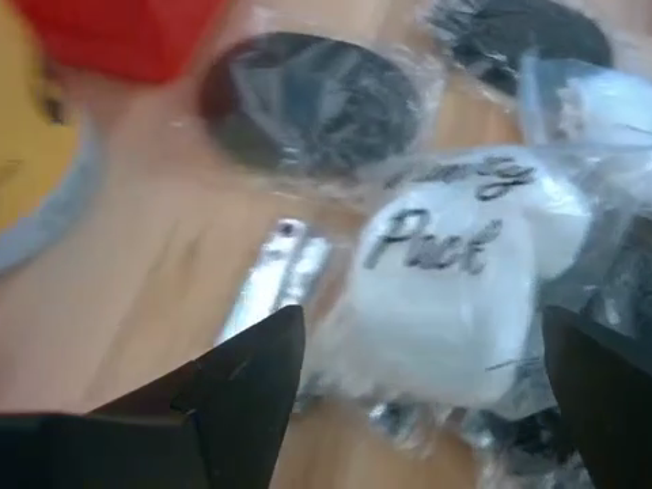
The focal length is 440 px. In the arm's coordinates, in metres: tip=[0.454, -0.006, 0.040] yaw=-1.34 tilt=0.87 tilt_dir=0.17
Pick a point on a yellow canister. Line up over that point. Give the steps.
Yellow canister: pixel (2, 150)
Spot straight below the gripper: (430, 325)
Offset right in the image ≈ -0.127 m
Offset up in the image ≈ 0.054 m
Image right, in the arm's axes = (cos(yaw), sin(yaw)) = (cos(-1.34), sin(-1.34)) = (0.229, -0.973)
Image up, in the arm's axes = (-sin(yaw), cos(yaw)) = (0.973, 0.229)
Move = offset right * image right + offset up * image up = -0.127 * (0.229, -0.973) + 0.054 * (0.973, 0.229) = (0.023, 0.136) m
Target = tip + move = (0.454, -0.006) + (0.023, 0.136) = (0.477, 0.130) m
Distance to move = sqrt(0.023^2 + 0.136^2) = 0.138 m
Lined up to begin with (within 0.02 m)? 0.138 >= 0.02, so no
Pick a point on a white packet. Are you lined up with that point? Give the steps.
White packet: pixel (462, 277)
Spot straight below the gripper: (430, 325)
Offset right in the image ≈ 0.008 m
Offset up in the image ≈ 0.011 m
Image right, in the arm's axes = (cos(yaw), sin(yaw)) = (cos(-1.34), sin(-1.34)) = (0.229, -0.973)
Image up, in the arm's axes = (-sin(yaw), cos(yaw)) = (0.973, 0.229)
Move = offset right * image right + offset up * image up = 0.008 * (0.229, -0.973) + 0.011 * (0.973, 0.229) = (0.013, -0.005) m
Target = tip + move = (0.454, -0.006) + (0.013, -0.005) = (0.467, -0.011) m
Distance to move = sqrt(0.013^2 + (-0.005)^2) = 0.014 m
Lined up (within 0.02 m)? 0.014 < 0.02, so yes
